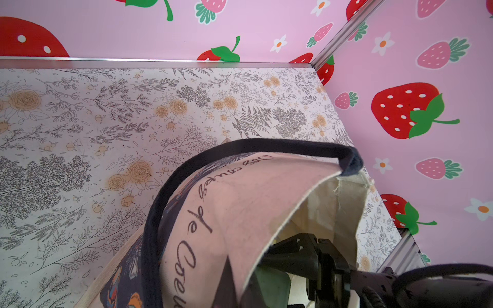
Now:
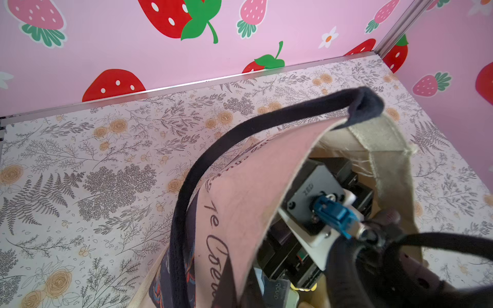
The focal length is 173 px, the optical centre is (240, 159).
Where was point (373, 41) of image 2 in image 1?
[311, 55]
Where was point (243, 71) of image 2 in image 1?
[198, 58]
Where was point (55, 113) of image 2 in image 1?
out of view
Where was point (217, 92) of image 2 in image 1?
[169, 76]
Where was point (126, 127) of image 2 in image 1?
[39, 104]
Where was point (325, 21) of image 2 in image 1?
[278, 28]
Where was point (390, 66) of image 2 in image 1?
[321, 79]
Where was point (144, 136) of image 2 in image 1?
[70, 119]
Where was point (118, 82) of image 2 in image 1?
[22, 38]
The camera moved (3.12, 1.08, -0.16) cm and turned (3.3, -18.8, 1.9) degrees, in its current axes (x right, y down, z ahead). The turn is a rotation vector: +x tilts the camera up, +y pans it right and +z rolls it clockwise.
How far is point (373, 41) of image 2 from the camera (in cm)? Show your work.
Same point in image 1: (311, 55)
Lens distortion: small, but non-square pixels can throw off triangulation
Estimated depth ~ 60.9 cm
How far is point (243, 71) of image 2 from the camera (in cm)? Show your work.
Same point in image 1: (198, 58)
Lens distortion: small, but non-square pixels can throw off triangulation
Estimated depth ~ 51.7 cm
